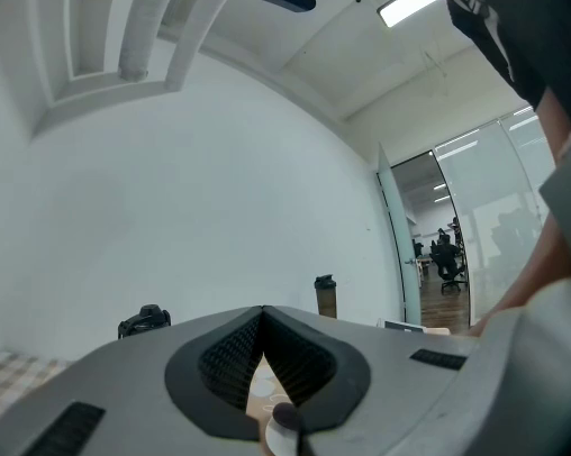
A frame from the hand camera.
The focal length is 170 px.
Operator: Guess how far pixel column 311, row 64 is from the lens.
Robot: approximately 162.7 centimetres
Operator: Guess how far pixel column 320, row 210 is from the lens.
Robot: approximately 111.9 centimetres
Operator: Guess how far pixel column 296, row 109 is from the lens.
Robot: approximately 141.0 centimetres
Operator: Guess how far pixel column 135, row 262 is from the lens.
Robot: approximately 39.0 centimetres
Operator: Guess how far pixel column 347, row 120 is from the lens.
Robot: approximately 252.3 centimetres
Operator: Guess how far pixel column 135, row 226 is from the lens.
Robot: approximately 40.6 centimetres
